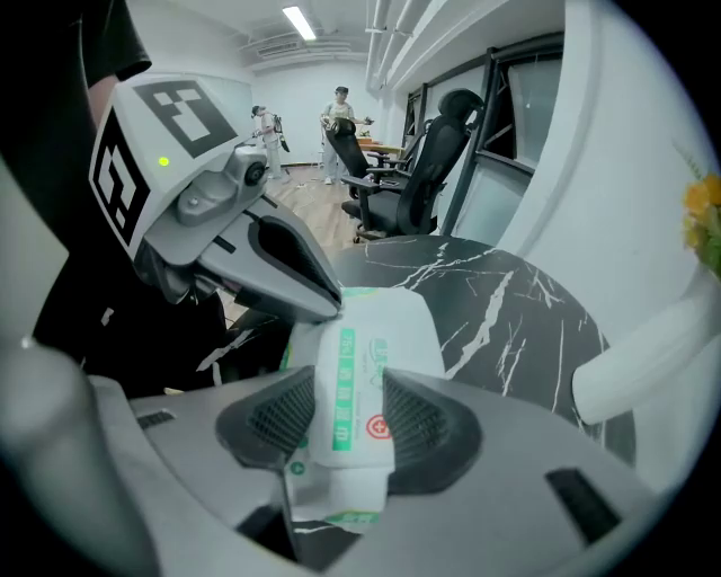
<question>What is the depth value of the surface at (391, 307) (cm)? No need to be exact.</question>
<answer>Somewhere near 14 centimetres.</answer>
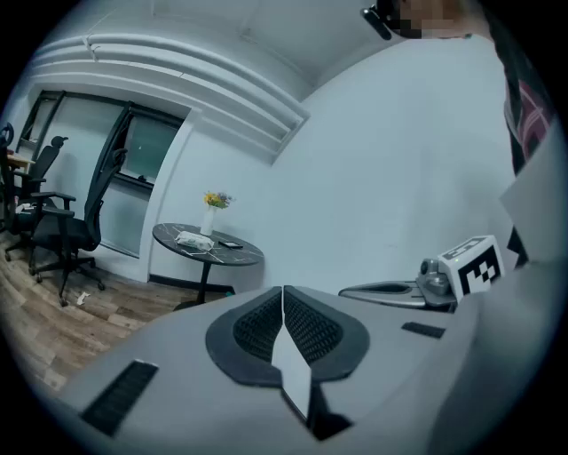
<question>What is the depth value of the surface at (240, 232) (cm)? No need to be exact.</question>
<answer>Somewhere near 143 centimetres.</answer>
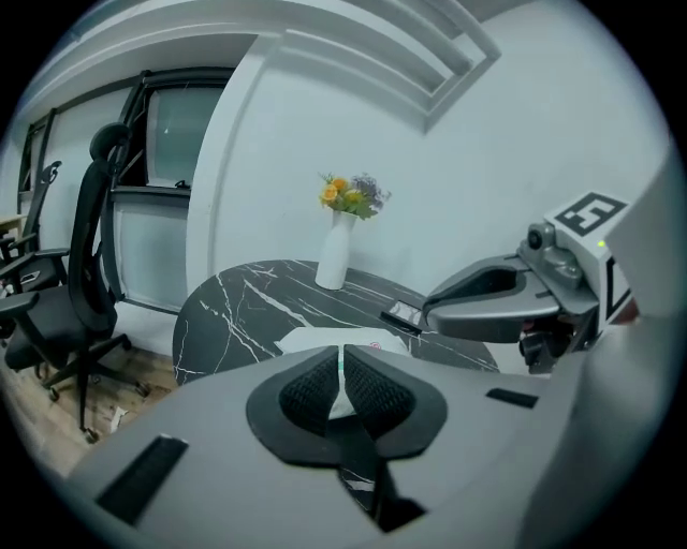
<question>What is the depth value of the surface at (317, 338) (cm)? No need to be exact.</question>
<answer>Somewhere near 20 centimetres.</answer>
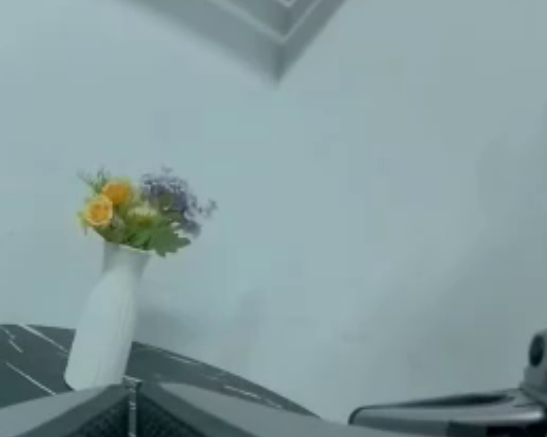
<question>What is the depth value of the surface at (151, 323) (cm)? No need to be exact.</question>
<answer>Somewhere near 77 centimetres.</answer>
